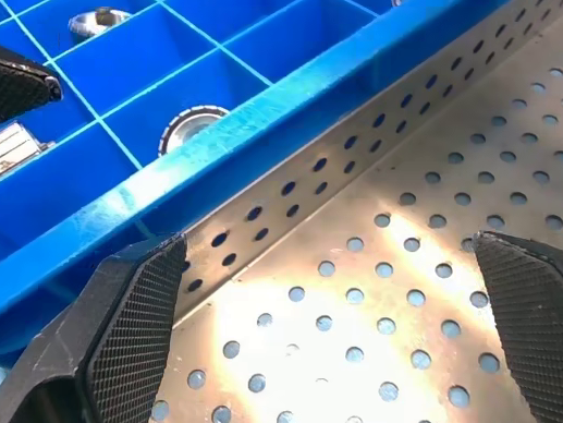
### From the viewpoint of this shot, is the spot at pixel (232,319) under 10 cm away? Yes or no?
No

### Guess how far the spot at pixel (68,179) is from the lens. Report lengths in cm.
16.7

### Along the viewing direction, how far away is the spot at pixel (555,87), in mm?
218

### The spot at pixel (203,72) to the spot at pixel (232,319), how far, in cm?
10.3

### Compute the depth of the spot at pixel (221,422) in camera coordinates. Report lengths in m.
0.153

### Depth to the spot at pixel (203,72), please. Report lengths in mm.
180

